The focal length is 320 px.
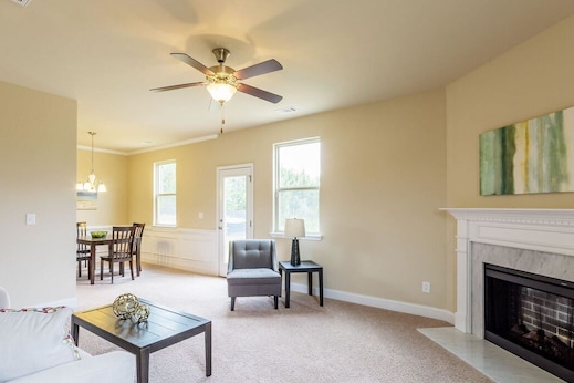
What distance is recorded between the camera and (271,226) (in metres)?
5.13

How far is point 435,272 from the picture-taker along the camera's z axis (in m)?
3.73

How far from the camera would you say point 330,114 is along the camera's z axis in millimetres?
4616

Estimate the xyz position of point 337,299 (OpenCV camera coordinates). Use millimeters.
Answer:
(701, 1509, 4402)

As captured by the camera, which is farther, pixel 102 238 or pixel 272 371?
pixel 102 238

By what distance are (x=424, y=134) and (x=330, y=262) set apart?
2.06 meters

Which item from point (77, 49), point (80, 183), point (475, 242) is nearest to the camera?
point (77, 49)

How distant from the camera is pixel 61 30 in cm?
244

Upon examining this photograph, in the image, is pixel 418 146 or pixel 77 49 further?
pixel 418 146

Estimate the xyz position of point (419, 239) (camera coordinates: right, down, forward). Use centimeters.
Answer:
(158, 58, 386)

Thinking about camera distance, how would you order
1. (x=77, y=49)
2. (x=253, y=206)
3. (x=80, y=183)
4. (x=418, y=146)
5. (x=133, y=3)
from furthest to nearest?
(x=80, y=183) → (x=253, y=206) → (x=418, y=146) → (x=77, y=49) → (x=133, y=3)

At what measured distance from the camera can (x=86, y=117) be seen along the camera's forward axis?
4.77 meters

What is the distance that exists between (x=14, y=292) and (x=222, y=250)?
121 inches

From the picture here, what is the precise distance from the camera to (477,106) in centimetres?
331

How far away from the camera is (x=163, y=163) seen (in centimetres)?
700

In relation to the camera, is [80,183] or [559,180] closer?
[559,180]

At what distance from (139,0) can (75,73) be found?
1.61 meters

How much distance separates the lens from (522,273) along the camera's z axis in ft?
9.07

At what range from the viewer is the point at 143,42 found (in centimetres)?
263

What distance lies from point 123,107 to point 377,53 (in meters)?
3.35

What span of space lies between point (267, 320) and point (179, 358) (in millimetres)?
1169

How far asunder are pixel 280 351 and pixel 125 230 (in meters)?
4.07

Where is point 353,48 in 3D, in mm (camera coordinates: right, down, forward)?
(563, -1226, 2821)
